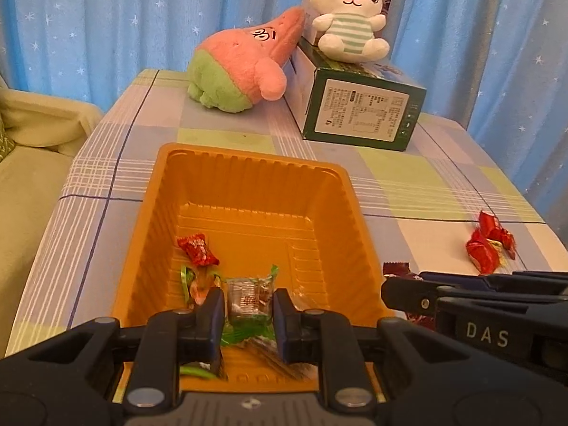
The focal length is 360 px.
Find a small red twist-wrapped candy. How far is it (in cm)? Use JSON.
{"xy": [194, 244], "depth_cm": 34.7}
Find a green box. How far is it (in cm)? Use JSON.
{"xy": [363, 105], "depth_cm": 54.7}
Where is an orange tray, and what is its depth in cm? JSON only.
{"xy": [263, 212], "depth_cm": 42.7}
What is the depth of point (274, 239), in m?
0.398
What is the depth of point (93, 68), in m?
1.030
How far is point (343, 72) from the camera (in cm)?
50.9
